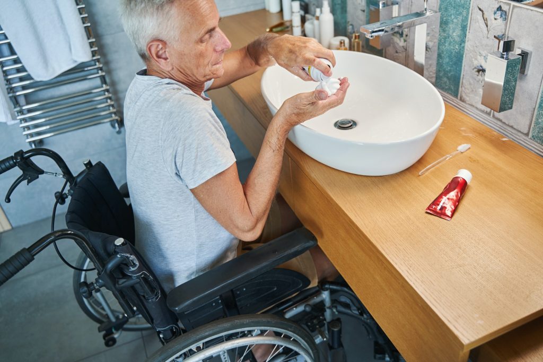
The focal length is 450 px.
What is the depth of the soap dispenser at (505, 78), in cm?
110.3
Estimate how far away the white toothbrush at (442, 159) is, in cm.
117.8
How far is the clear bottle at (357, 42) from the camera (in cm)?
171.2
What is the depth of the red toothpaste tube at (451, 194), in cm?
102.6
